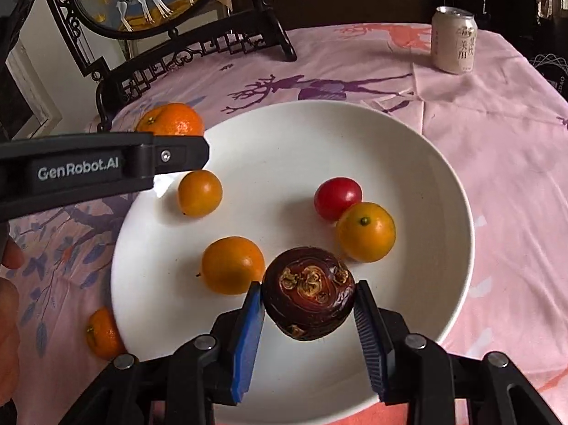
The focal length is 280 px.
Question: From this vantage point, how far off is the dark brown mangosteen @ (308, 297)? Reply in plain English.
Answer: Roughly 10.7 cm from the viewpoint.

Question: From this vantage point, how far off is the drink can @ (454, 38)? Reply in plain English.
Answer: Roughly 27.6 cm from the viewpoint.

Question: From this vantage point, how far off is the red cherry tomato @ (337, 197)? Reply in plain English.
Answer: Roughly 18.2 cm from the viewpoint.

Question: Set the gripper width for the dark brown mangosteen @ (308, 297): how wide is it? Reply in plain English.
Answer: The dark brown mangosteen @ (308, 297): about 3.8 cm.

